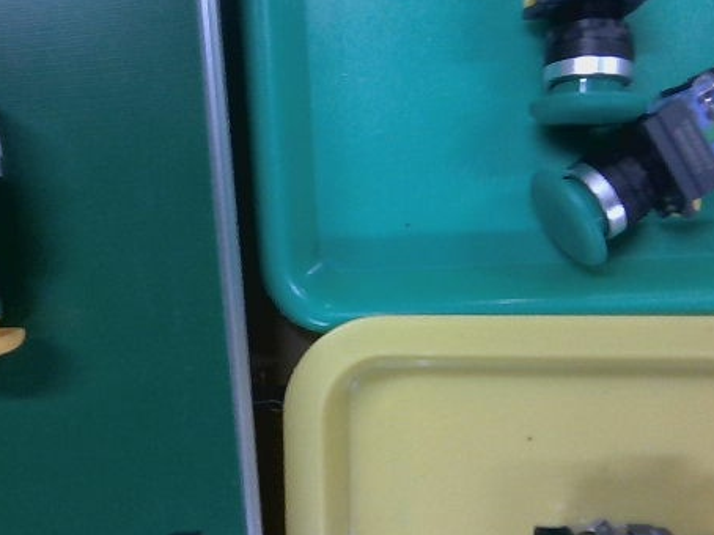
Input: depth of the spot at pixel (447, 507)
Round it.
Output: about 29 cm
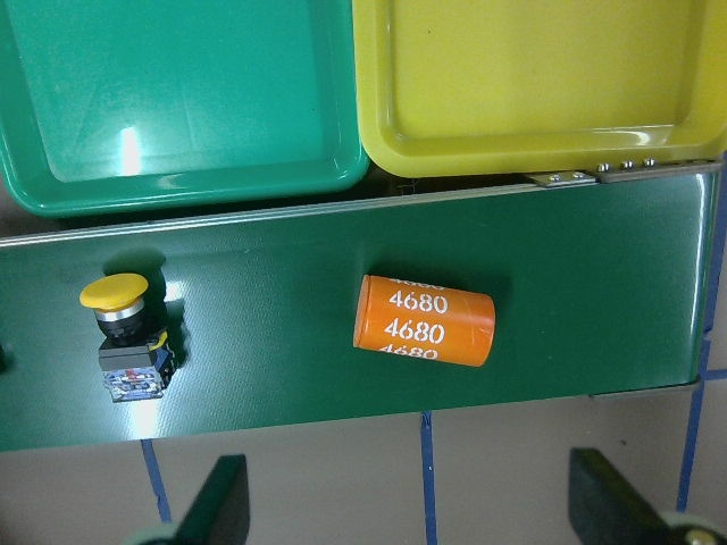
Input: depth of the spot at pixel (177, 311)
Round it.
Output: about 34 cm
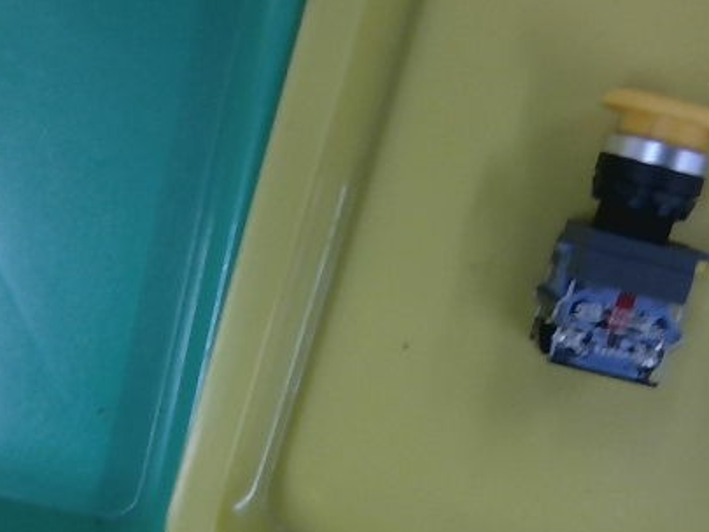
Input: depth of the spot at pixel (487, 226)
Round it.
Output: about 25 cm
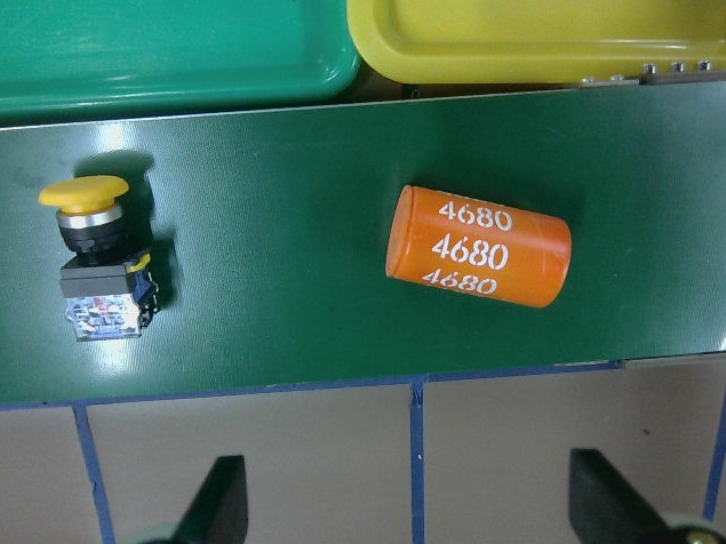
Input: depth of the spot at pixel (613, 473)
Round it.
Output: about 13 cm
